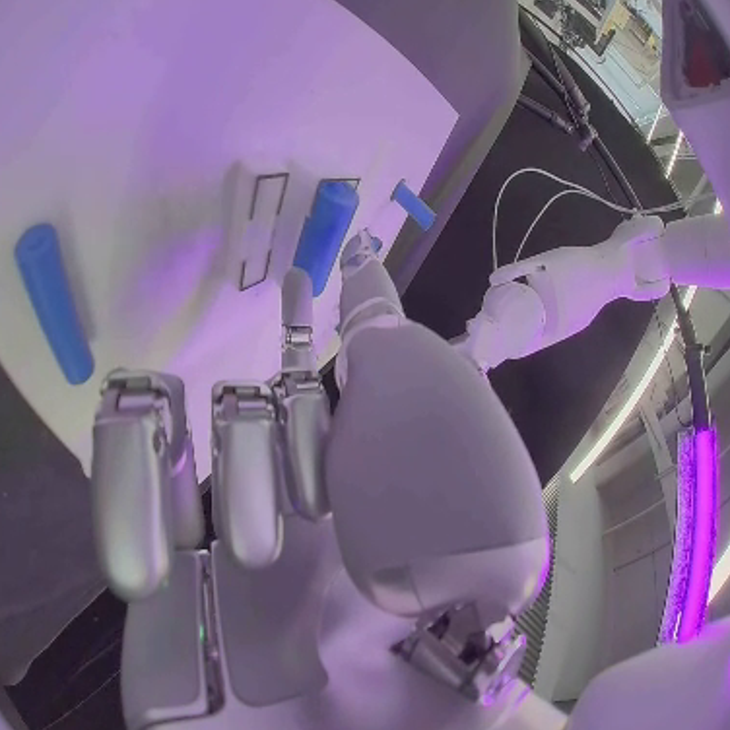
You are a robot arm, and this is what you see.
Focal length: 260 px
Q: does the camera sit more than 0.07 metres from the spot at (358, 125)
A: Yes.
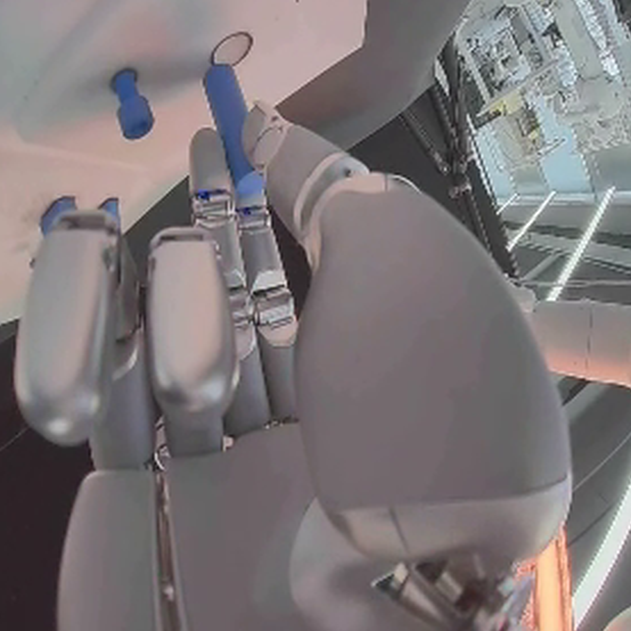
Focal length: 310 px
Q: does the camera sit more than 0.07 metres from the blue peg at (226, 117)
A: Yes.
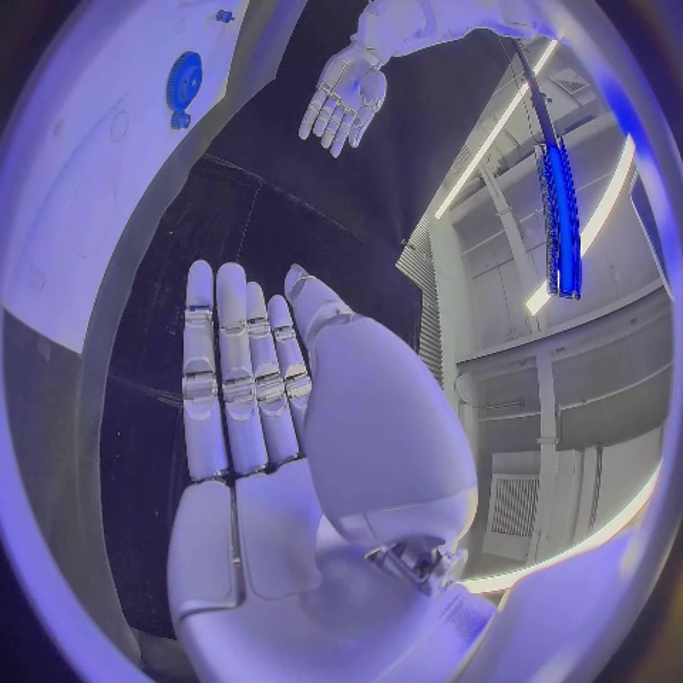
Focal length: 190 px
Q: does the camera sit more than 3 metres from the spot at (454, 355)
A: No.
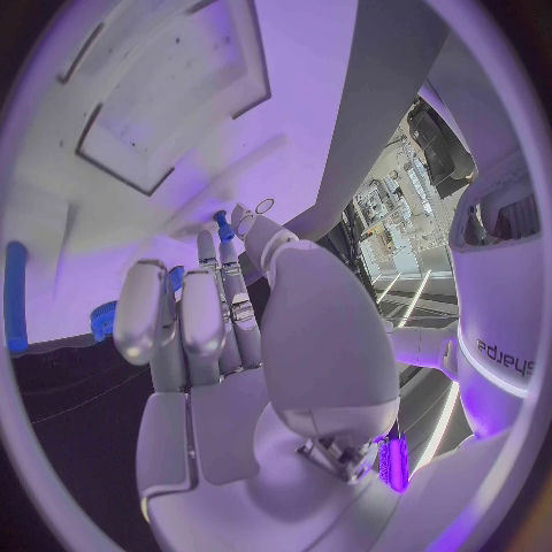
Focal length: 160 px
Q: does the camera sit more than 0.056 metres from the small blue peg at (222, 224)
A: Yes.
